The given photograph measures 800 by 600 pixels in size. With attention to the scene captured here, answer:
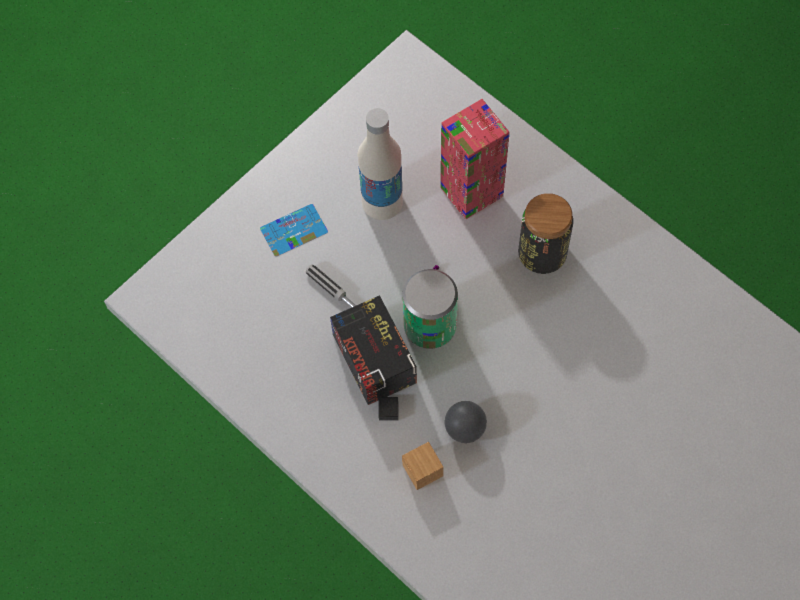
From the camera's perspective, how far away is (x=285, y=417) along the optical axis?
1971 mm

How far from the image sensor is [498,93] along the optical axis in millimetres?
3007

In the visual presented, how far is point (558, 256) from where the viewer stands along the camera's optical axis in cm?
200.7

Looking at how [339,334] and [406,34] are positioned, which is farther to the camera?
[406,34]

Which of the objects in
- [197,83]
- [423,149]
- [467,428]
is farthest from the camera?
[197,83]

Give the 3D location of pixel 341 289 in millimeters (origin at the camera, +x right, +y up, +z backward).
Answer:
(-82, 15, -2033)

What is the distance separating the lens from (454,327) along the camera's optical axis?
1.99 meters

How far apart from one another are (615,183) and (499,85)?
32.8 cm

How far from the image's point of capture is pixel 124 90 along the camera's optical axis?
3027mm

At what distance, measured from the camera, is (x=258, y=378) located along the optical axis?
2.00 meters

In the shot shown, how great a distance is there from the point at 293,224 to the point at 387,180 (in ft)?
0.59

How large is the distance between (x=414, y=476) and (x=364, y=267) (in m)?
0.34

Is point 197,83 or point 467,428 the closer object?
point 467,428

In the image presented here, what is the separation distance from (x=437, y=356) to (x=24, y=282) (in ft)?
3.81

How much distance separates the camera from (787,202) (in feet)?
9.48

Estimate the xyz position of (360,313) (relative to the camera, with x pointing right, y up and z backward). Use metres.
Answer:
(-0.054, -0.018, -1.963)

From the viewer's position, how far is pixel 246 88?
3.02m
